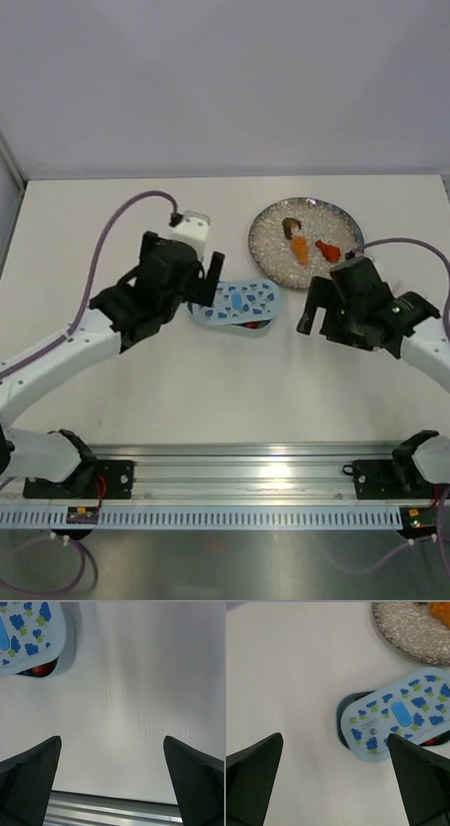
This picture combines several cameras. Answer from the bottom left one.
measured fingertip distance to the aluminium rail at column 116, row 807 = 233 millimeters.
